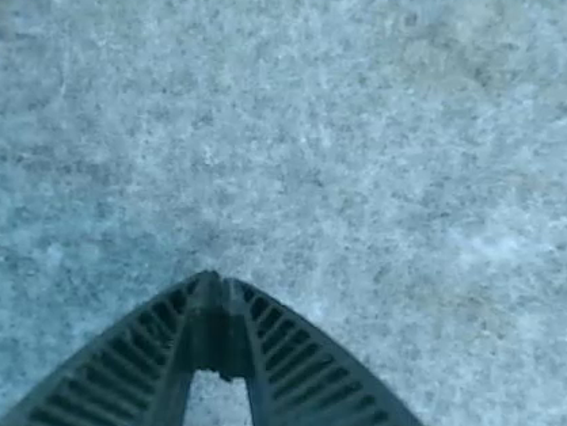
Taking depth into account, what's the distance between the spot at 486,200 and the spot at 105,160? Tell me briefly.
About 9.0 cm, straight-line.
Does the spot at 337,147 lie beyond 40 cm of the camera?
no
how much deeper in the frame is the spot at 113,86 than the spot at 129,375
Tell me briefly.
Roughly 4.9 cm farther from the camera.
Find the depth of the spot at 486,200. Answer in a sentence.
The depth is 14.5 cm.
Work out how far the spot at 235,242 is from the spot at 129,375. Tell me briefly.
5.0 cm
